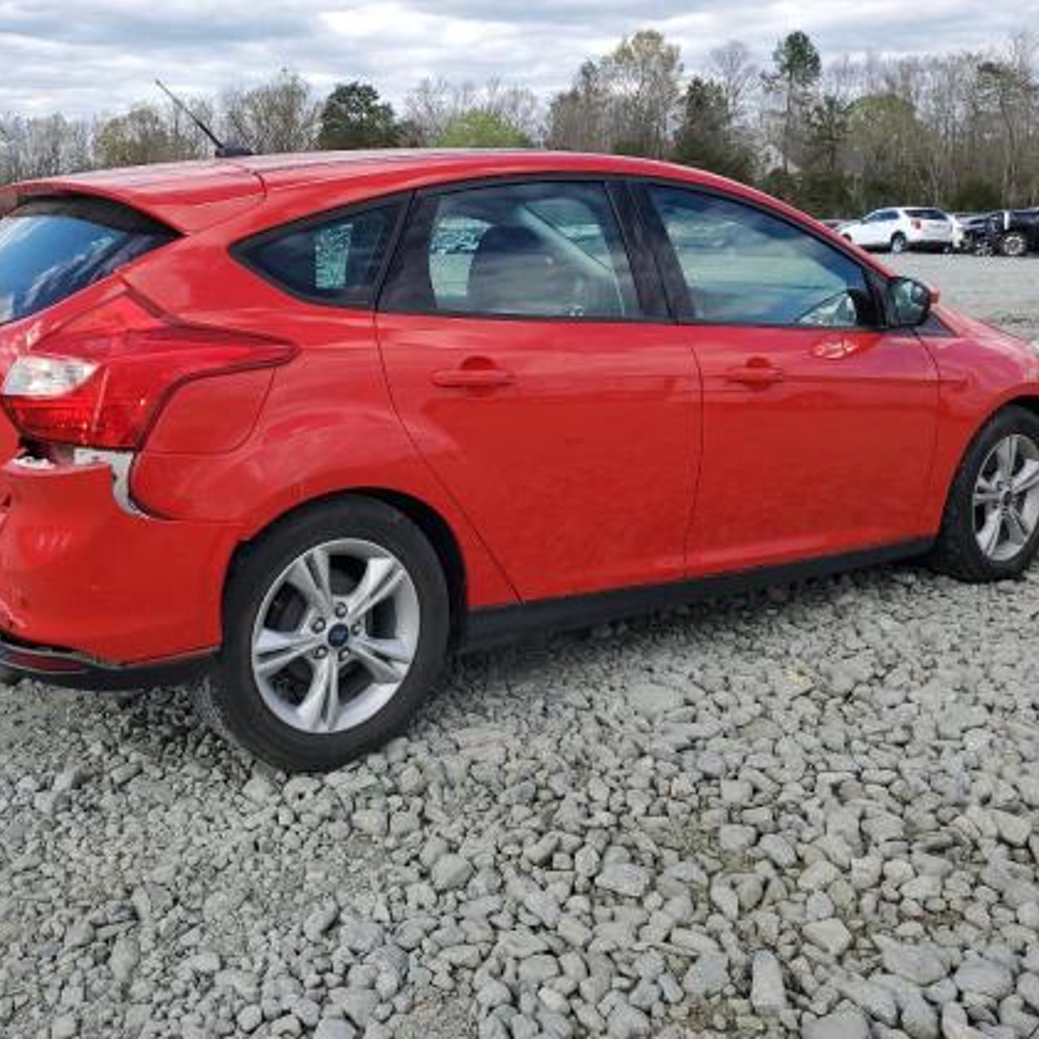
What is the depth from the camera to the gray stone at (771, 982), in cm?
258.4
